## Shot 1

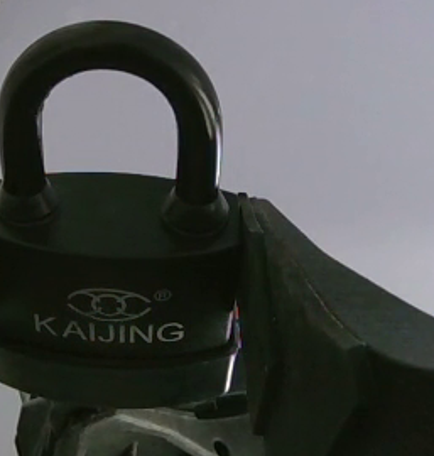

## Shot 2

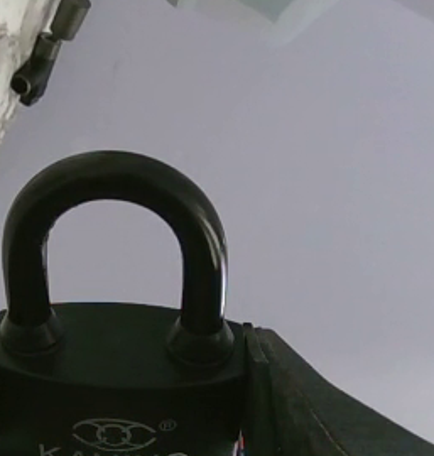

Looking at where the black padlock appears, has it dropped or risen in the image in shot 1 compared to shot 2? risen
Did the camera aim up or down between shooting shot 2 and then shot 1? down
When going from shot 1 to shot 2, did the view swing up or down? up
